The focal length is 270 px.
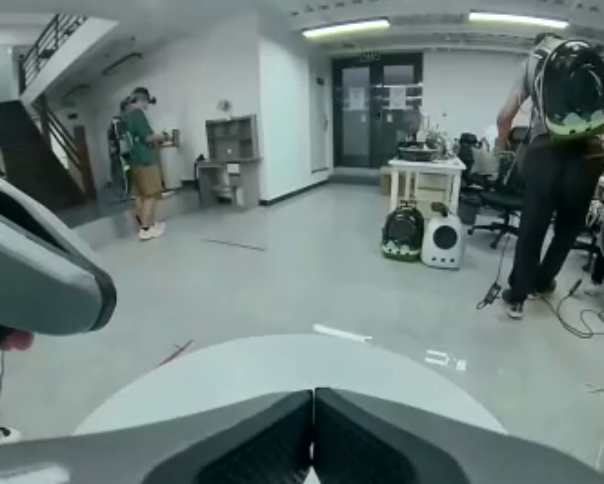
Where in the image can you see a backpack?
[573, 91]

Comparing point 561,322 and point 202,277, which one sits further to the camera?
point 202,277

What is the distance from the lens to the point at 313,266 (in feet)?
6.827

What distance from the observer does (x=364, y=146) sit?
514.6 cm

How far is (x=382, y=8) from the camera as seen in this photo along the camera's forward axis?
2.955 m

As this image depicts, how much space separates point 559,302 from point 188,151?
4.882 meters

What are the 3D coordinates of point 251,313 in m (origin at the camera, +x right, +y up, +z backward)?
(-0.291, -0.412, -1.546)

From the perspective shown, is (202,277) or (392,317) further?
(202,277)

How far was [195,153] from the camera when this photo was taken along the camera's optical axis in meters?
4.174

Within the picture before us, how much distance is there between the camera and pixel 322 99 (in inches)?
189.95

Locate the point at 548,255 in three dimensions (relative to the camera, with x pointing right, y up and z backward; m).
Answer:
(1.553, -0.064, -1.371)

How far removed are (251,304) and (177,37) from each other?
14.608ft

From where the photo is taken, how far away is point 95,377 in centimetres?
106.0

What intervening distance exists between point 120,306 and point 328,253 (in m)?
1.605

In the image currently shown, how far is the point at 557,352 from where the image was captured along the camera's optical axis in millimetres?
1005

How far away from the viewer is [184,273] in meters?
2.059

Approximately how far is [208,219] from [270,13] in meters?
2.961

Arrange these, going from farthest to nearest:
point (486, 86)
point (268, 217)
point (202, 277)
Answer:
point (486, 86), point (268, 217), point (202, 277)
